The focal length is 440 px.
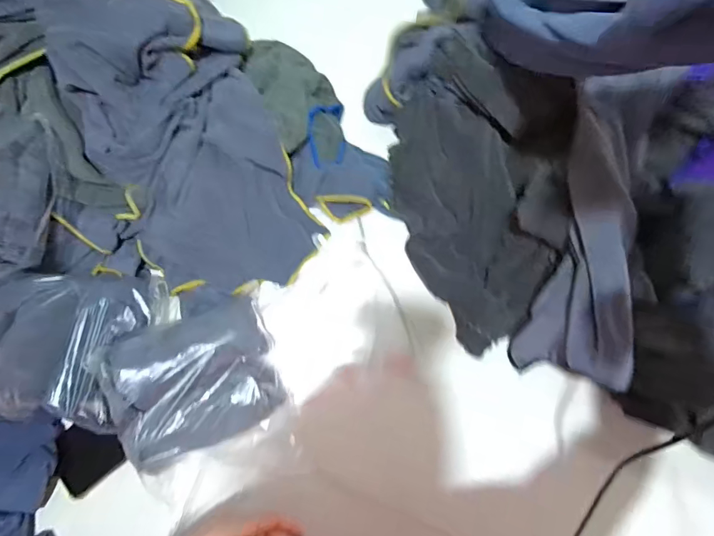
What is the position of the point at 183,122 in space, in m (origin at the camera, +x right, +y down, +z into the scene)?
(-0.200, -0.166, 0.512)

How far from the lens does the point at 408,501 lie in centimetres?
49.5

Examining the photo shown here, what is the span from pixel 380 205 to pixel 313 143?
11.8 cm

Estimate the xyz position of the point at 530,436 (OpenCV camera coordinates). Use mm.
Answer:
(215, 209, 535)

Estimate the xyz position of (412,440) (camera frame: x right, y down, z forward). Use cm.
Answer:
(6.6, 20.6, 51.5)

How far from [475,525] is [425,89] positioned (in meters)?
0.537

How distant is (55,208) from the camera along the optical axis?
53.0cm

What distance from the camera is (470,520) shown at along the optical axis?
1.631 feet

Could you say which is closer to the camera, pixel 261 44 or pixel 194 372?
pixel 194 372

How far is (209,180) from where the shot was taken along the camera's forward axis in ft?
1.735

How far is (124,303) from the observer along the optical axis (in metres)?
0.512

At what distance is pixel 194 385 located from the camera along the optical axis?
0.478 metres

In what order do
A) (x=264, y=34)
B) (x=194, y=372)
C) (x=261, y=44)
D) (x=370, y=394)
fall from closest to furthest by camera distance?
(x=194, y=372) → (x=370, y=394) → (x=261, y=44) → (x=264, y=34)

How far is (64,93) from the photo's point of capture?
50.9 centimetres

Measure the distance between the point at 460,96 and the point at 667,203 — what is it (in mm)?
261

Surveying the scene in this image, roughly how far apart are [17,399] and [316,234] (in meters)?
0.384

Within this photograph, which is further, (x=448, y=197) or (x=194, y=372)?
(x=448, y=197)

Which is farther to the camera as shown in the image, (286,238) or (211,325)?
(286,238)

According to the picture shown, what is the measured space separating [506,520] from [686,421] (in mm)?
240

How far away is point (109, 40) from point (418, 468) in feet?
1.911

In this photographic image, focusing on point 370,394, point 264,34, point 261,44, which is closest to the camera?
point 370,394

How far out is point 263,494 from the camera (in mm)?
480

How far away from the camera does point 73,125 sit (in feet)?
1.727
